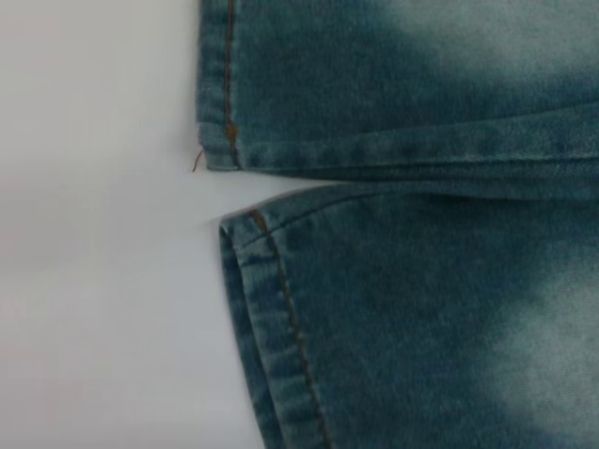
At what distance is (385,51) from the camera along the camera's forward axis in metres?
0.231

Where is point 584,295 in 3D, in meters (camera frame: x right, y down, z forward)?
(0.101, 0.025, 0.205)

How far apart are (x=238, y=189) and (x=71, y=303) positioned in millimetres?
79

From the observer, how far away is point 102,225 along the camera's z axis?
22.8 cm

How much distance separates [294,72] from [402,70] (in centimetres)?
4.3

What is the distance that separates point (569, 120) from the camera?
0.199 meters

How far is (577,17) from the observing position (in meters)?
0.226

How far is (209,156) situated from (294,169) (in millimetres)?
35

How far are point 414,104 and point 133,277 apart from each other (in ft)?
0.421

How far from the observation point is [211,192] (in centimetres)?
22.9

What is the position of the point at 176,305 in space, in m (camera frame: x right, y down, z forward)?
(-0.048, 0.032, 0.222)

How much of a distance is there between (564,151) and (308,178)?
9.1 centimetres

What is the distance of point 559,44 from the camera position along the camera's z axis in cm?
22.2

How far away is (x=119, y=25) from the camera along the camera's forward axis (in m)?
0.244

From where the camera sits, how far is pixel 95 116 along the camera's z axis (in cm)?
23.7

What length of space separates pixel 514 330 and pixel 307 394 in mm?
78

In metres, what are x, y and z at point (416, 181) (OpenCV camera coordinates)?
(0.044, -0.016, 0.217)

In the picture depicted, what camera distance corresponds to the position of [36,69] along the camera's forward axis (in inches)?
9.50
